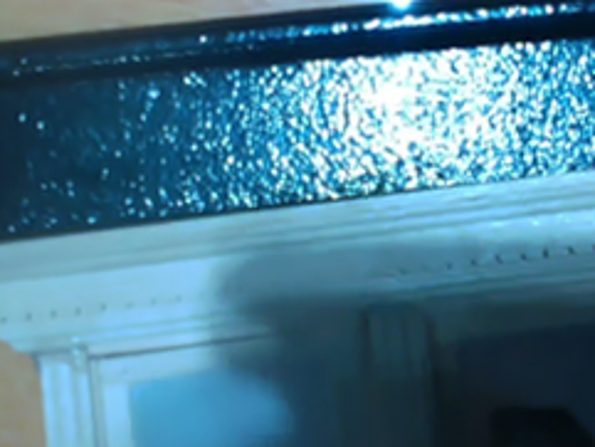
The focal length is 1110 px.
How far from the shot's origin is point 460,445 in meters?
0.22

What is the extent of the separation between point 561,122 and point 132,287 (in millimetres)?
90

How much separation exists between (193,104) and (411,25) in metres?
0.05

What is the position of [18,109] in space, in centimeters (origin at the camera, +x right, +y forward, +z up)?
(-5.6, 22.6, 2.3)

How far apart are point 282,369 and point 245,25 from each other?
0.225 feet

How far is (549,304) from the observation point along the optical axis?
0.715 ft

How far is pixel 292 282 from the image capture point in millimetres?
209

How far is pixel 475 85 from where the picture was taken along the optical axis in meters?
0.22

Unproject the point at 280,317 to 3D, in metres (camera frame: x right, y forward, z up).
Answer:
(-0.003, 0.215, -0.018)

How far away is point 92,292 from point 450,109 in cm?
7.8

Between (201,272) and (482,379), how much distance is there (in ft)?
0.20

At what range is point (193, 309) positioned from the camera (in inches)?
8.33

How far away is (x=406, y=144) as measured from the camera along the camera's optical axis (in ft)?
0.73

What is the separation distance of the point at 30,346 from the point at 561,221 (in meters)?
0.10

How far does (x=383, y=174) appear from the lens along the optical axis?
22.2cm

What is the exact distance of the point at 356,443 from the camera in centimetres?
22.0

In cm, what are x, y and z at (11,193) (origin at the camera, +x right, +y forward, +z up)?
(-5.7, 22.7, 0.6)

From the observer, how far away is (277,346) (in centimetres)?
22.0

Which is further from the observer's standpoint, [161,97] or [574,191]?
[161,97]

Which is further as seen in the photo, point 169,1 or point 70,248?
point 169,1
